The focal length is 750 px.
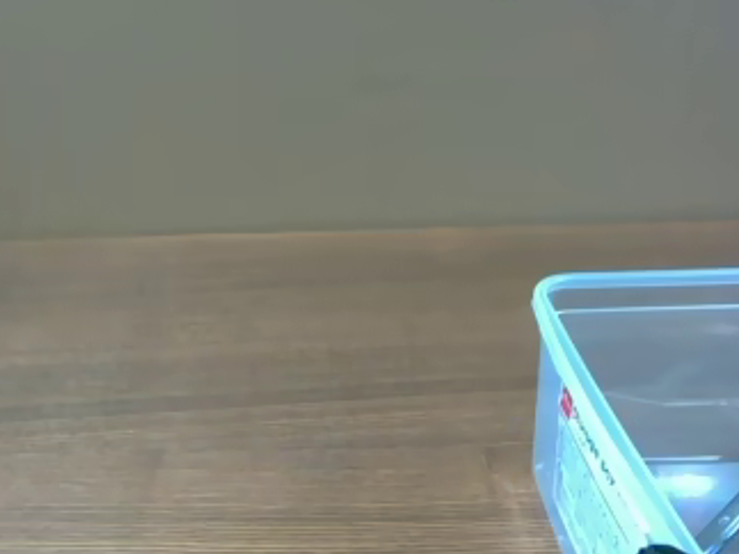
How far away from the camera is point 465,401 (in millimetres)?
416

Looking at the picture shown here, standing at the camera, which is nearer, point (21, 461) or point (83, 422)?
point (21, 461)

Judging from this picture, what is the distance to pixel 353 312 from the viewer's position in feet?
1.66

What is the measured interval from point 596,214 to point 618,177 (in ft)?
0.11

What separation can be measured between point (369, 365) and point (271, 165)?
23.0cm

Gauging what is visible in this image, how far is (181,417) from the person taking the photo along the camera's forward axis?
39.7 cm

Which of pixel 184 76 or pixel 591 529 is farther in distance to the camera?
pixel 184 76

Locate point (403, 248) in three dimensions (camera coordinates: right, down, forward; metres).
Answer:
(0.025, -0.022, 0.596)

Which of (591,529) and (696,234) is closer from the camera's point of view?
(591,529)

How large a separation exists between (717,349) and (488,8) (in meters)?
0.33

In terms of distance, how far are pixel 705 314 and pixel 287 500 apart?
20.4cm

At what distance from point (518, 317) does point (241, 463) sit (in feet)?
0.72

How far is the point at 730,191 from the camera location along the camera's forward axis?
2.140 feet

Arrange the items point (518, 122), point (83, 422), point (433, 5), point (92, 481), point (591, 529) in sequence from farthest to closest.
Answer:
point (518, 122) → point (433, 5) → point (83, 422) → point (92, 481) → point (591, 529)

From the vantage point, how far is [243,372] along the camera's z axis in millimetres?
440

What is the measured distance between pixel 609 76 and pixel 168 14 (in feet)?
1.11

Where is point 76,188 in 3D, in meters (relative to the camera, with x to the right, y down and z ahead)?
(-0.246, -0.074, 0.603)

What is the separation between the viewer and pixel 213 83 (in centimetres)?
57.5

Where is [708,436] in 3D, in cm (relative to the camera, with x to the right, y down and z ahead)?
(16.1, 7.7, 37.3)

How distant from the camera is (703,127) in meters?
0.63

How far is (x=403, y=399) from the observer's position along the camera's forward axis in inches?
16.40

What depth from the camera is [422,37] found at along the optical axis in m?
0.57

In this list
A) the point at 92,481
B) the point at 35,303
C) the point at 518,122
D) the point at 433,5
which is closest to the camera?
the point at 92,481
